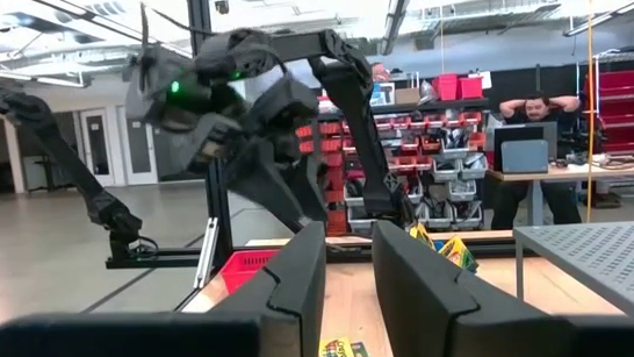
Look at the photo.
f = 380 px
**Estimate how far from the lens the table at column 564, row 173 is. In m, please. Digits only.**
2.1

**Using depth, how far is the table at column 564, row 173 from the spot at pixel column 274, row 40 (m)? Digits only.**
2.2

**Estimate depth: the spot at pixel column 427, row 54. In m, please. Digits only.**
4.6

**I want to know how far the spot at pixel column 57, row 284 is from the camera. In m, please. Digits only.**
2.7

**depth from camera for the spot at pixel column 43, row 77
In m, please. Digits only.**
4.7

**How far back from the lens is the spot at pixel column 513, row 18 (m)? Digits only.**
4.2

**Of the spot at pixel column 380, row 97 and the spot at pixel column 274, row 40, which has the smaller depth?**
spot at pixel column 274, row 40

